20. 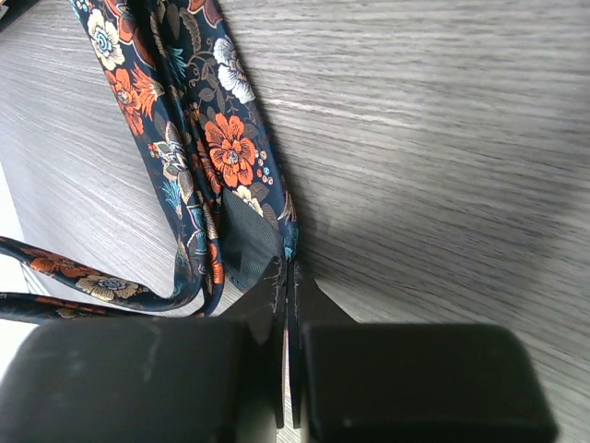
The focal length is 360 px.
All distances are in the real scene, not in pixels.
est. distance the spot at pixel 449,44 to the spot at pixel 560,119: 31 millimeters
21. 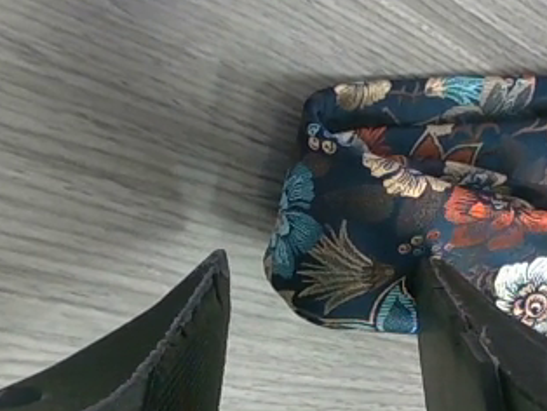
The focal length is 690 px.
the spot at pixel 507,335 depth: 96 millimeters
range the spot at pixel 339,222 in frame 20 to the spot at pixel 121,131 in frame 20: 164 millimeters
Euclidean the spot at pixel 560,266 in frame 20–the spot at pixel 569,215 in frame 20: 13 millimeters
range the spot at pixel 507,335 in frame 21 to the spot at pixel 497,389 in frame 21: 17 millimeters
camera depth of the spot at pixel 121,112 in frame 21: 148 millimeters
